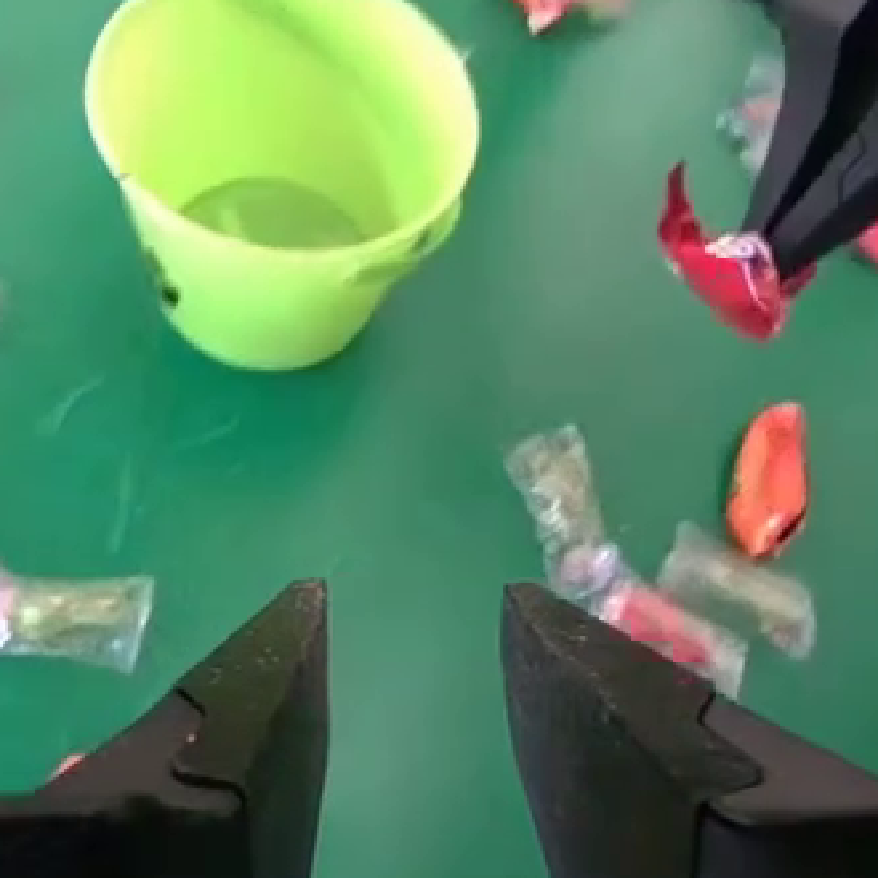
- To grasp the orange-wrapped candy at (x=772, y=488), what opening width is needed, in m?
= 0.035
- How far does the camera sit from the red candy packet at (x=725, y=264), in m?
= 0.257
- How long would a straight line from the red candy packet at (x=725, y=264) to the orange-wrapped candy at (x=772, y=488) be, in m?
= 0.185
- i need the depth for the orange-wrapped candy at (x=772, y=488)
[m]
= 0.404
